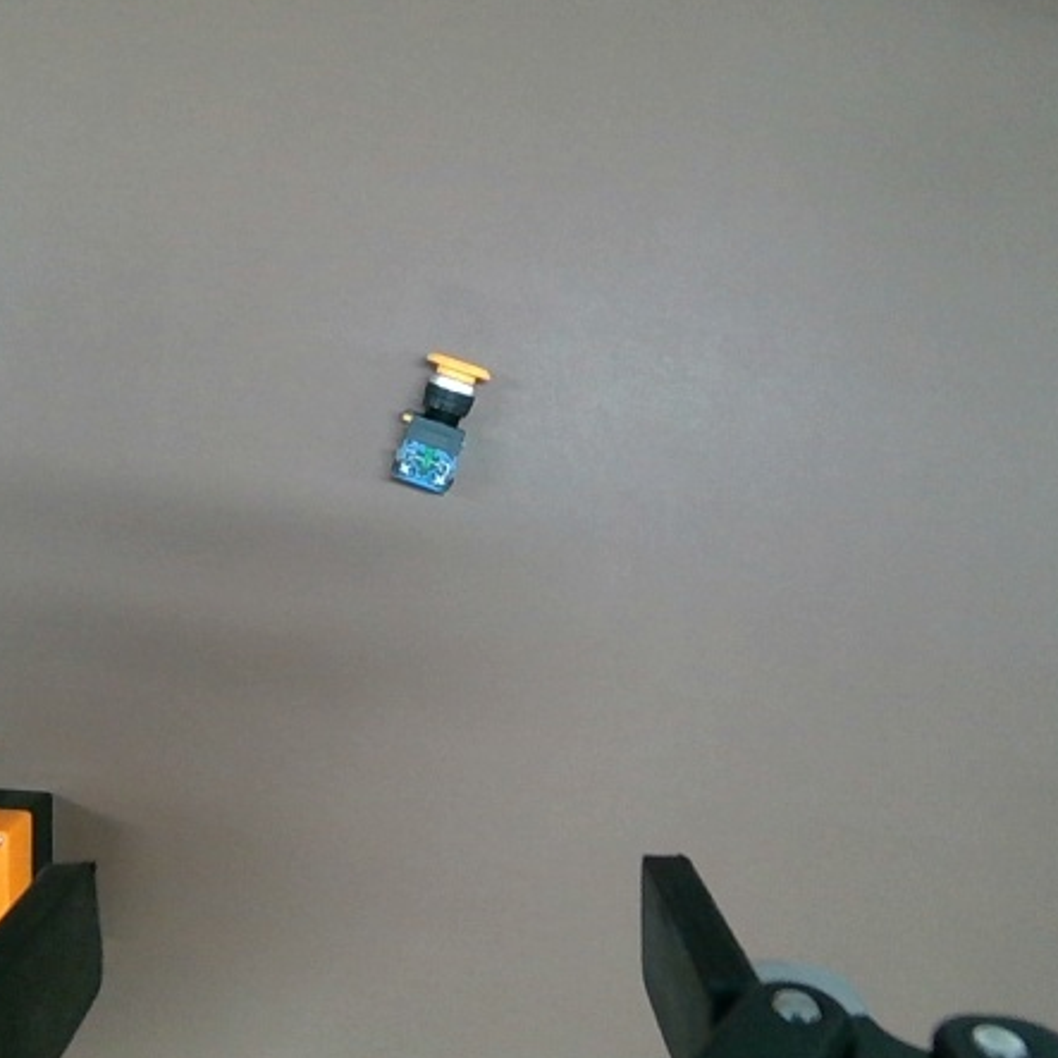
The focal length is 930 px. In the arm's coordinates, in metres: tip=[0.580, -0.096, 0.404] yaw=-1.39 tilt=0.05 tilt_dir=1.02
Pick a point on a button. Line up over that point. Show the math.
Button: at (438, 426)
Going straight down, the gripper lands at: (430, 580)
Offset right in the picture ≈ 0.006 m
Offset up in the picture ≈ 0.092 m
Picture right, in the arm's axes = (cos(yaw), sin(yaw)) = (cos(-1.39), sin(-1.39)) = (0.180, -0.984)
Picture up, in the arm's axes = (-sin(yaw), cos(yaw)) = (0.984, 0.180)
Move = offset right × picture right + offset up × picture up = 0.006 × (0.180, -0.984) + 0.092 × (0.984, 0.180) = (0.092, 0.011) m
New position = tip + move = (0.580, -0.096) + (0.092, 0.011) = (0.672, -0.085) m
Length of the move = √(0.092² + 0.011²) = 0.093 m
Lined up before the move (within 0.02 m)? 0.093 ≥ 0.02, so no
